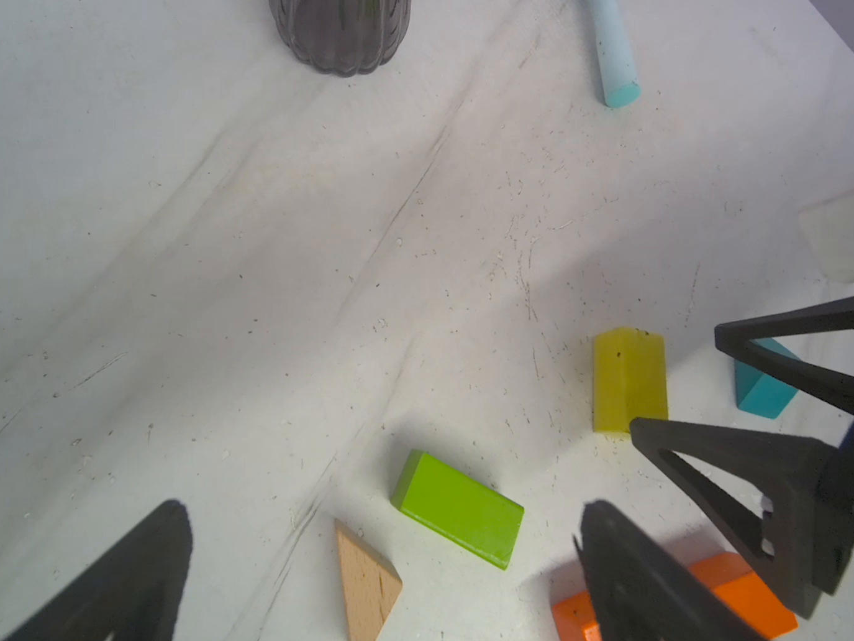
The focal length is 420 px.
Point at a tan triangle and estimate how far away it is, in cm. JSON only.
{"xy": [365, 585], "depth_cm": 19.7}
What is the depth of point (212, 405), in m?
0.236
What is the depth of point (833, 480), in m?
0.136
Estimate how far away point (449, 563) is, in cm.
23.2
